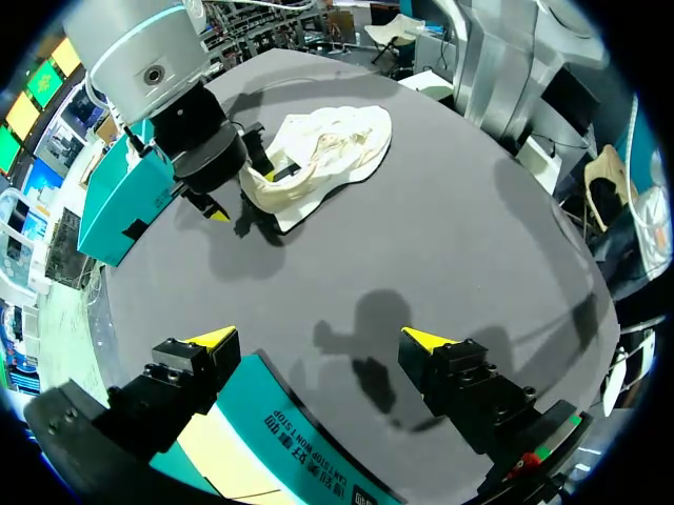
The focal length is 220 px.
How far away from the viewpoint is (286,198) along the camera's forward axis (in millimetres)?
301

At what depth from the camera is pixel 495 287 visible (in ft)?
0.867

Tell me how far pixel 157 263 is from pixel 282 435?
40.8 cm

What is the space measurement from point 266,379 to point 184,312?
0.647 feet

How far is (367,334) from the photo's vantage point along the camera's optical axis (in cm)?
27.7

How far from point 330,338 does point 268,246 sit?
0.549 feet

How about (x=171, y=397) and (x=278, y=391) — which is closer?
(x=171, y=397)

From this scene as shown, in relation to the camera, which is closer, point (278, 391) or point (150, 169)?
point (278, 391)

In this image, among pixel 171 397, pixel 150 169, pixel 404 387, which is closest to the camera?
pixel 171 397

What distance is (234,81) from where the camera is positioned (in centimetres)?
60.1

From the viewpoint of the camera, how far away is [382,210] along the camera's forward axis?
0.332m

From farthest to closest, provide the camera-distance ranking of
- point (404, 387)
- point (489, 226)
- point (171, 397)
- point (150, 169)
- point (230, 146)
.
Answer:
point (150, 169)
point (489, 226)
point (404, 387)
point (230, 146)
point (171, 397)

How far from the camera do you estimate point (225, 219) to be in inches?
11.64

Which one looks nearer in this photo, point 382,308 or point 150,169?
point 382,308

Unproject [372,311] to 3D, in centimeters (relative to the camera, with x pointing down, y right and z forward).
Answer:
(8.0, 5.7, 28.6)

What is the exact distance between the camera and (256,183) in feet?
0.868

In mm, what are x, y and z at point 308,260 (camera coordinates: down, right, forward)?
(12, -31, 323)

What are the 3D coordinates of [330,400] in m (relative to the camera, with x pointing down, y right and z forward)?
(0.200, 0.001, 0.252)

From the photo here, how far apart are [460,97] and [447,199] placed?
65.7 cm

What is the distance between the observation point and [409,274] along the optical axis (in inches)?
11.60

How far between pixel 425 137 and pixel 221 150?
1.259 ft

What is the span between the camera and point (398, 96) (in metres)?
0.426

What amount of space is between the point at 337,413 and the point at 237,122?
650 millimetres
